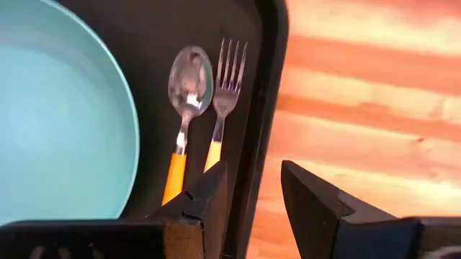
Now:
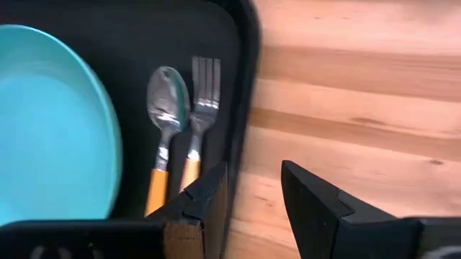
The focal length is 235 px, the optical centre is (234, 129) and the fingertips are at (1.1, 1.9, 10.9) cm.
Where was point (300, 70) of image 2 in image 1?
[319, 59]
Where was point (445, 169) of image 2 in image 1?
[430, 145]
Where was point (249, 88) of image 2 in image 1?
[277, 74]
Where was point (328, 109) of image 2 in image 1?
[341, 95]
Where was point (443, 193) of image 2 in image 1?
[428, 165]
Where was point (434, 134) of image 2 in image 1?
[422, 117]
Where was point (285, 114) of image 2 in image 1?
[304, 99]
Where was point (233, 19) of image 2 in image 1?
[258, 5]
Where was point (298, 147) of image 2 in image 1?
[315, 129]
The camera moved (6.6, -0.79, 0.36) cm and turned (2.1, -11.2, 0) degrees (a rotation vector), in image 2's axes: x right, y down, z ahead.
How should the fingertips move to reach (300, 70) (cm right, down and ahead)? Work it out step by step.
Same point in image 1: (319, 59)
Lens distortion: small
With the camera's turn undone = (319, 59) rotated by (-2.1, 11.2, 0) degrees = (374, 62)
Parallax in x = 374 − 300 = 74 px
Pixels from centre = 374 − 234 = 140 px
Depth = (focal length × move right − pixels from centre × move ahead) ÷ parallax = (235 × 6.6 − 140 × 0.36) ÷ 74 = (1551 − 50.4) ÷ 74 = 1500.6 ÷ 74 = 20.3 cm
Right of the camera = (x − centre x) × depth ÷ focal length = (300 − 234) × 20.3 ÷ 235 = 5.7 cm
Down from the camera = (y − centre y) × depth ÷ focal length = (70 − 129) × 20.3 ÷ 235 = -5.1 cm
Offset = (right, down, depth) − fingertips = (5.7, -5.1, 20.3) − (1.1, 1.9, 10.9) = (4.6, -7.0, 9.4) cm
Between the fingers? no
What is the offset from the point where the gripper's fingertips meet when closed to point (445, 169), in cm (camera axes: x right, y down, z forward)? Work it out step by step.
Same point in image 1: (430, 145)
Lens distortion: small
With the camera's turn undone = (430, 145) rotated by (-2.1, 11.2, 0) degrees = (526, 158)
Parallax in x = 526 − 445 = 81 px
Pixels from centre = 526 − 234 = 292 px
Depth = (focal length × move right − pixels from centre × move ahead) ÷ parallax = (235 × 6.6 − 292 × 0.36) ÷ 81 = (1551 − 105.12) ÷ 81 = 1445.88 ÷ 81 = 17.9 cm
Right of the camera ≈ 16.3 cm
Down from the camera ≈ 3.1 cm
Offset = (right, down, depth) − fingertips = (16.3, 3.1, 17.9) − (1.1, 1.9, 10.9) = (15.2, 1.2, 7.0) cm
Between the fingers? no
